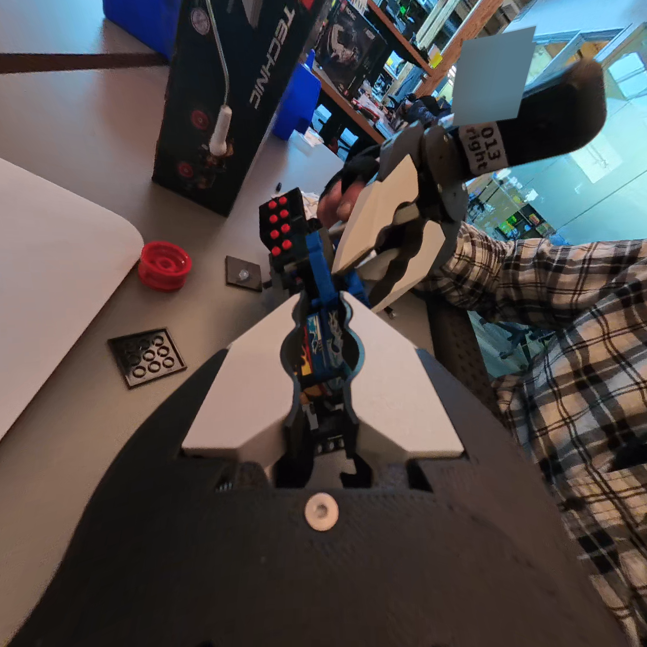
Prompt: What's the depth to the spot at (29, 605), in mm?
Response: The camera sees the spot at (29, 605) at a depth of 99mm.

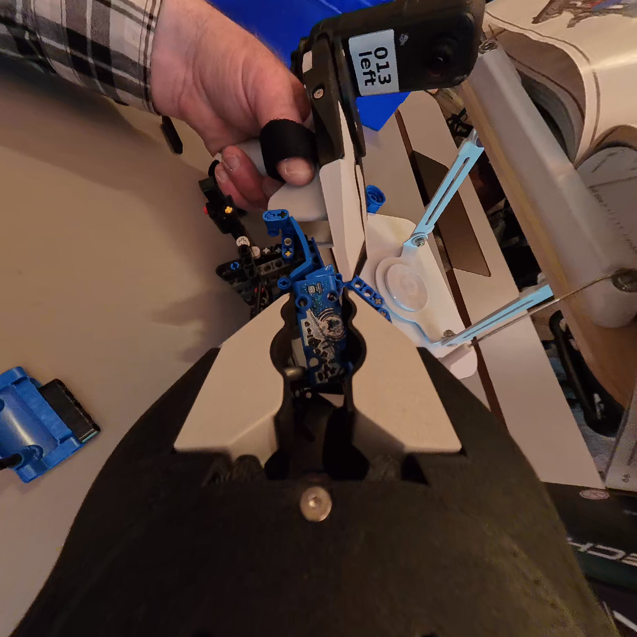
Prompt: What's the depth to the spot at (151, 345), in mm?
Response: The camera sees the spot at (151, 345) at a depth of 185mm.

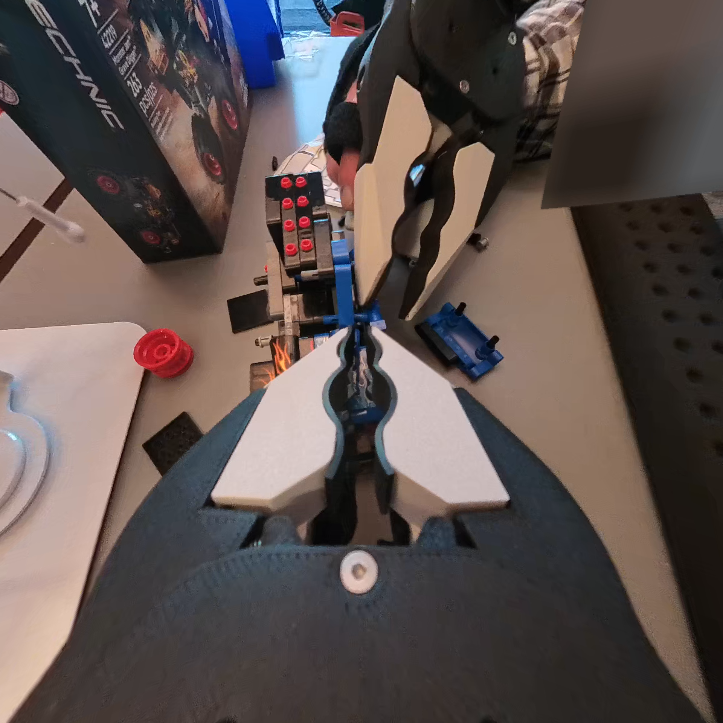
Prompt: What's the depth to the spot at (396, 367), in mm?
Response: The camera sees the spot at (396, 367) at a depth of 104mm.

